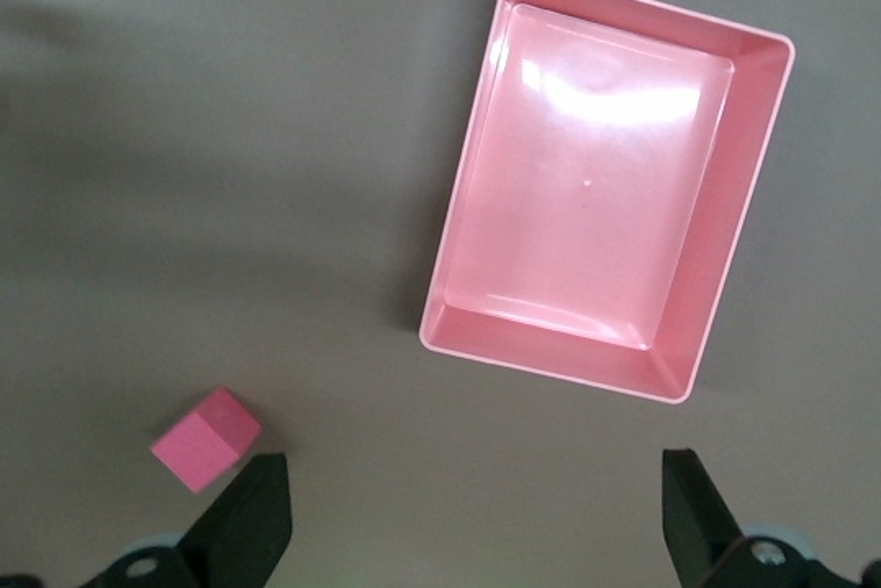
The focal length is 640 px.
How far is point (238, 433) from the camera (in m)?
0.61
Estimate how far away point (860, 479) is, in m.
0.68
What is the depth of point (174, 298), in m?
0.62
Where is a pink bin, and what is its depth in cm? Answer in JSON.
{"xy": [624, 112], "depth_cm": 60.4}
